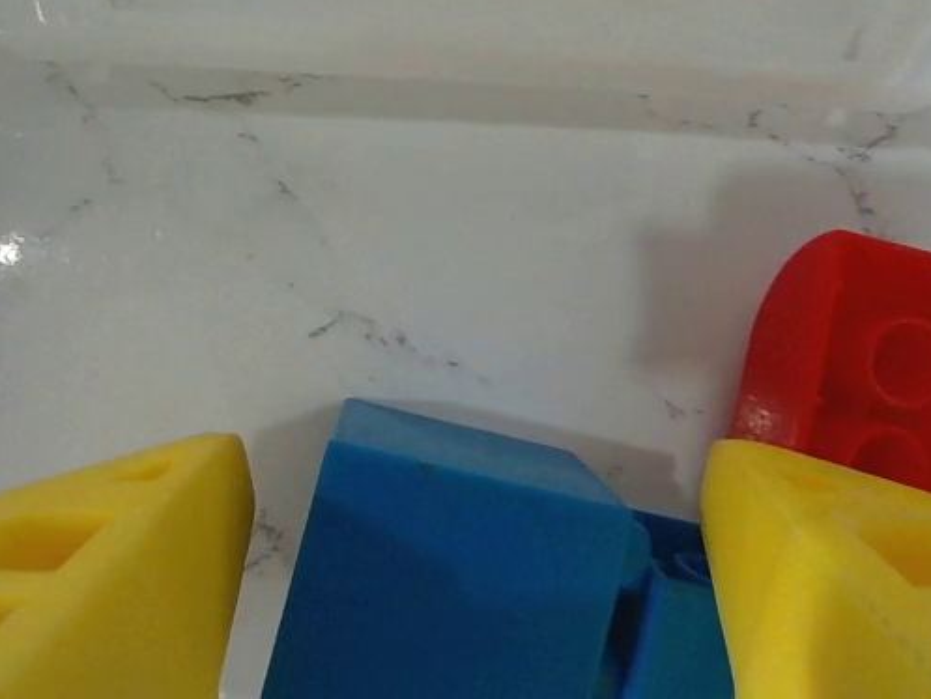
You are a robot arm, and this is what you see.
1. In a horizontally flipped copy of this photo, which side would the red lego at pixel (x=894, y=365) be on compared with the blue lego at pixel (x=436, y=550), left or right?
Left.
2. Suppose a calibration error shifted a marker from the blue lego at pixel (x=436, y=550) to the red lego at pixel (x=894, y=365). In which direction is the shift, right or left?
Right.
